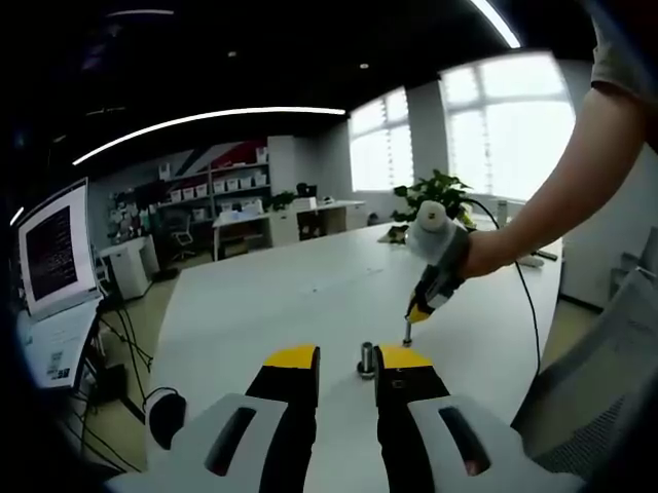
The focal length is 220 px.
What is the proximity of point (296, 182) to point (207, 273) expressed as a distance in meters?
5.219

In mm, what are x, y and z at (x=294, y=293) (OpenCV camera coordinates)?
(-147, 127, 638)

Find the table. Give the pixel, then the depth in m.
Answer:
(298, 298), 0.604 m

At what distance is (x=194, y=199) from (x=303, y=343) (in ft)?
18.160

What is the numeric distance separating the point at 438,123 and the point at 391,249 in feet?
8.339

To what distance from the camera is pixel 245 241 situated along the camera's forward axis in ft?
13.591

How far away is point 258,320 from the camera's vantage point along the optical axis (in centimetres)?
49.7

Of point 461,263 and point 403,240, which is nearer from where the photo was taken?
point 461,263

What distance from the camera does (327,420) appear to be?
9.40 inches

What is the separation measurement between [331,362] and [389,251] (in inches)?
26.85

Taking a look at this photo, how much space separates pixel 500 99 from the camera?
1.581 metres

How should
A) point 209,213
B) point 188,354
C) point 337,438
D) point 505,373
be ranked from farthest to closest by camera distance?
1. point 209,213
2. point 188,354
3. point 505,373
4. point 337,438

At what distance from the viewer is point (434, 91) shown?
2302mm

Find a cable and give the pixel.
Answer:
[533, 308]

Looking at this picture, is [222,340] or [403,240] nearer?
[222,340]

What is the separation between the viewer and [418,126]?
2754 mm

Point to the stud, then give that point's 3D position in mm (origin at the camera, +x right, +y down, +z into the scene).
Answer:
[367, 359], at (37, 170, 308)

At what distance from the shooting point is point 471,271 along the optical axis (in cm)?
25.5

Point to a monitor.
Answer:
(51,252)

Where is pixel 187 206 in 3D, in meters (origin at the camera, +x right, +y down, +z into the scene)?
(-3.849, -1.092, 4.290)

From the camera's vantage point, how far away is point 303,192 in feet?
13.295

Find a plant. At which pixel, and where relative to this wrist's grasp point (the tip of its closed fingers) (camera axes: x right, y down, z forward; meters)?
(437, 194), offset (0.477, -0.336, 0.878)
